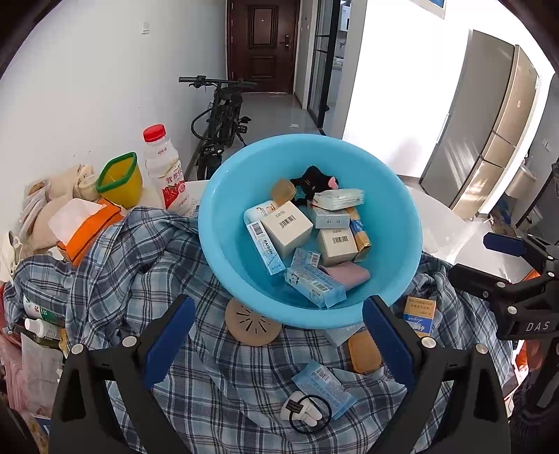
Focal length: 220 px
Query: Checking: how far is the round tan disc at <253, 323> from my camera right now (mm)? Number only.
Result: 269
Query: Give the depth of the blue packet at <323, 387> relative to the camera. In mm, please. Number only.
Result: 217
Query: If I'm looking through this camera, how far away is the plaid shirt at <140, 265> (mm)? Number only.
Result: 270
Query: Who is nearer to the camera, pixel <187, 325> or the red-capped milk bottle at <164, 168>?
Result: pixel <187, 325>
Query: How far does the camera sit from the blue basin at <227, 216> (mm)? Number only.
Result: 295
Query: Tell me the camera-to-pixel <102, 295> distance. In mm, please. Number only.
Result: 225
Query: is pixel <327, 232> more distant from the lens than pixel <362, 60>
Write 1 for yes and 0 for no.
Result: 0
